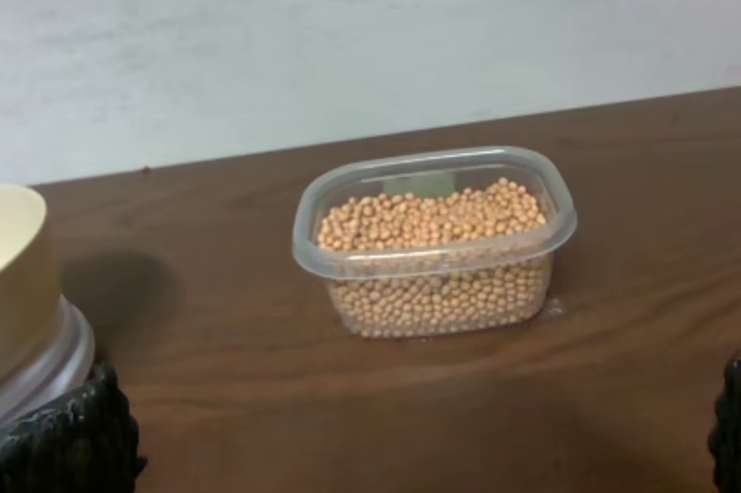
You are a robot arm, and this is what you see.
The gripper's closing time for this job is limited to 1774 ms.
> Tell the distance of the fingers tips to the beans @ (427, 221). Tell me briefly.
About 0.273 m straight-line.
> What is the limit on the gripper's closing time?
The gripper's closing time is limited to 1774 ms.
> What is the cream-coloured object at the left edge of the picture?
A round, cup-like object, partly out of view
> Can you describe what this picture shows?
A clear plastic tub of small tan, bean-like pieces sits on a brown wood-grain surface, with a cream-coloured object and dark gripper parts at the edges.
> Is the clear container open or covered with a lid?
Open, with no lid on
